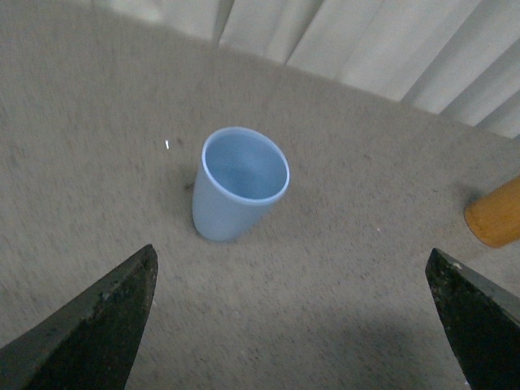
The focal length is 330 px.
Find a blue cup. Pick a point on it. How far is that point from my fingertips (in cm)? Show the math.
Where the fingertips would meet: pixel (292, 258), depth ≈ 10.2 cm
Blue cup: pixel (242, 175), depth ≈ 33.5 cm
Ahead = object depth − fingertip depth = 33.5 − 10.2 = 23.3 cm
Right of the fingertips ≈ -2.8 cm
Down from the fingertips ≈ -4.4 cm
Distance = √(ahead² + right² + down²) = √(23.3² + (-2.8)² + (-4.4)²) = 23.9 cm
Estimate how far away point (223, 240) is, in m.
0.335
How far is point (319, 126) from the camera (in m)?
0.518
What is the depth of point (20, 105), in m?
0.344
